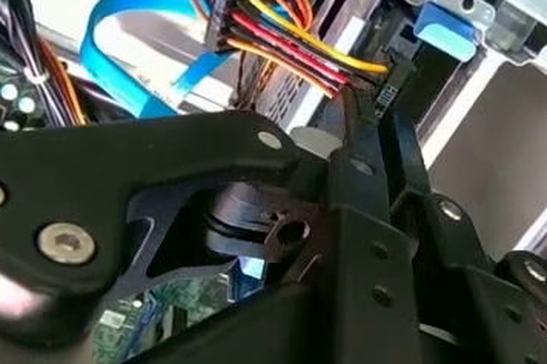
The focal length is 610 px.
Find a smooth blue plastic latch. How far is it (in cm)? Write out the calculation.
Position in the image: (440, 29)
Edges: (418, 16), (476, 48)
Span in pixels = √((476 − 418)² + (48 − 16)²) = 66 px
Physical span ≈ 1.7 cm
Depth = focal length × physical span ÷ span in pixels = 610 × 1.7 ÷ 66 = 15.7 cm
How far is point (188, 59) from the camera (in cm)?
31.7
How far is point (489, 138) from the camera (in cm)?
27.0
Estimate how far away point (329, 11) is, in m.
0.207
